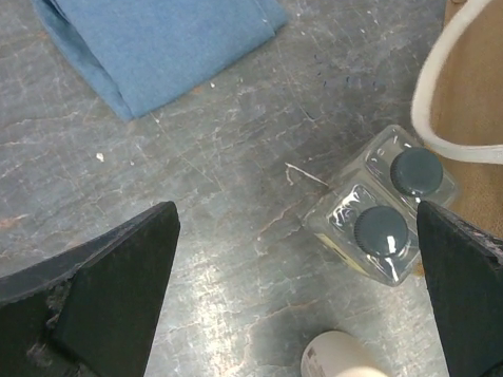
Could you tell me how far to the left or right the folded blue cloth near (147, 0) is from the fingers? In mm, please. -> Looks like 165 mm left.
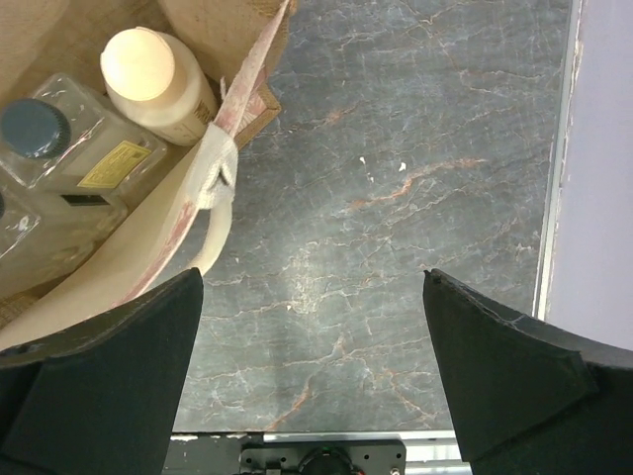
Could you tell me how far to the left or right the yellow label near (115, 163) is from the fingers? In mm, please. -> Looks like 162 mm left.
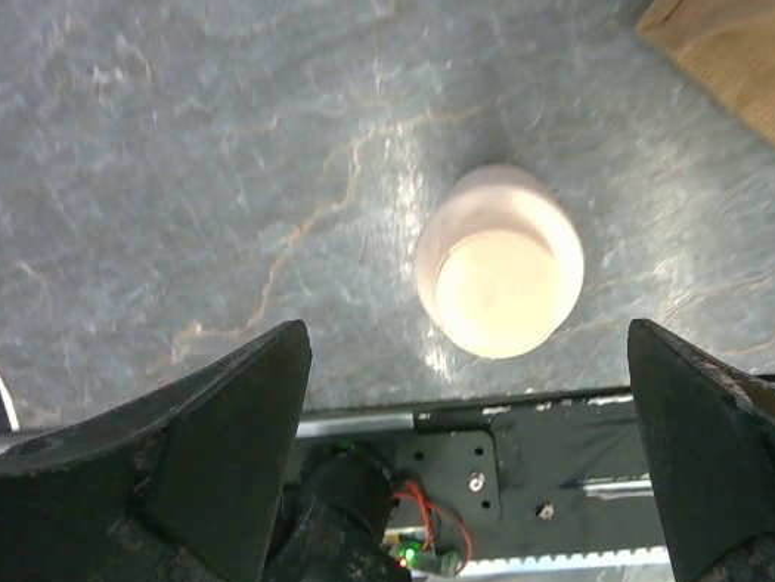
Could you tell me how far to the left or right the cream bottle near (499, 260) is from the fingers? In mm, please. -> Looks like 11 mm right.
